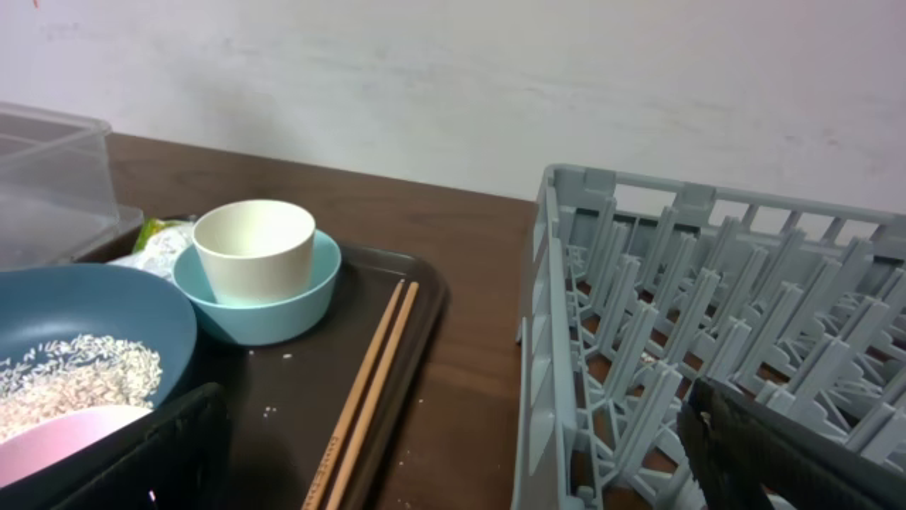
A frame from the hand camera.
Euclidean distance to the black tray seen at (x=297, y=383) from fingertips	24 cm
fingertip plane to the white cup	23 cm
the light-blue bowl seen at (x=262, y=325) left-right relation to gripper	left
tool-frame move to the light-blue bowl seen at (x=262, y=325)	left by 12 cm / down by 10 cm / forward by 18 cm
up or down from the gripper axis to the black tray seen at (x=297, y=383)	down
